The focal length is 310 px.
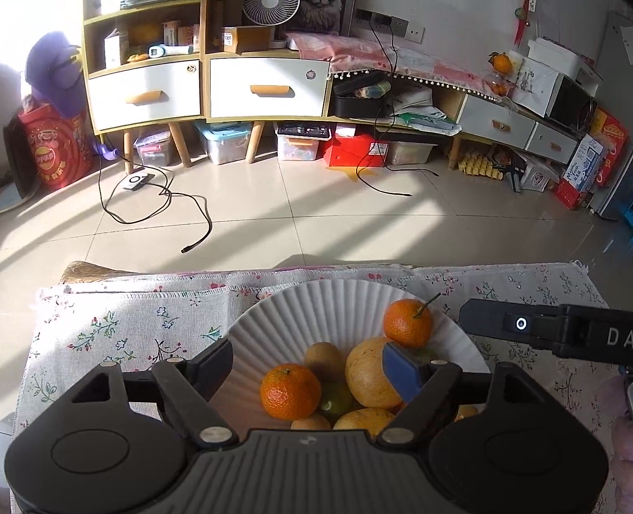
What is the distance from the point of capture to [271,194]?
3.030 feet

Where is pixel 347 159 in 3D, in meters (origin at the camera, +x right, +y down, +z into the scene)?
(0.113, -0.351, 1.075)

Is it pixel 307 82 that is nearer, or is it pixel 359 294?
pixel 359 294

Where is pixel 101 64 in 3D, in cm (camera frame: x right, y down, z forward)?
(-64.7, -60.6, 63.2)

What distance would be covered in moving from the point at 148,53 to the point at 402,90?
2.842ft

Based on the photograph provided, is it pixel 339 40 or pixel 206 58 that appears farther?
pixel 339 40

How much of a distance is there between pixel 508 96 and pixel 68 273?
1706 millimetres

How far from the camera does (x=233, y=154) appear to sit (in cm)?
100.8

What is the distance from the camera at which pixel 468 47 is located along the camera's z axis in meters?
1.015

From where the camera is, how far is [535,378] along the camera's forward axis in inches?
9.26

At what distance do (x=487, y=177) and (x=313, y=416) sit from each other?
1474 millimetres

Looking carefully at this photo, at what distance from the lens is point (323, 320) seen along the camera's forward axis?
0.225 m

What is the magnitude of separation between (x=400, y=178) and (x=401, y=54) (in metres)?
0.467

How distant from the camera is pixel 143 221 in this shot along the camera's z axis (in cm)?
76.8

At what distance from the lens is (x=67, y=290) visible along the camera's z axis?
0.222m

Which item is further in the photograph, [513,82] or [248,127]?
[513,82]

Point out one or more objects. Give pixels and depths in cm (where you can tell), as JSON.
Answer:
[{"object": "loose black cable", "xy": [159, 202]}, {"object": "stem", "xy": [419, 312], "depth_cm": 20.3}, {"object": "kiwi", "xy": [323, 358], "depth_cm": 19.4}, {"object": "floral cloth", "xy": [110, 335], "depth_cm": 20.7}, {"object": "large yellow-orange fruit", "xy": [369, 380], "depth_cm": 17.6}, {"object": "tangerine", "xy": [290, 391], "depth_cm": 16.3}]

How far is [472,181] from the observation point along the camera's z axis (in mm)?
1226
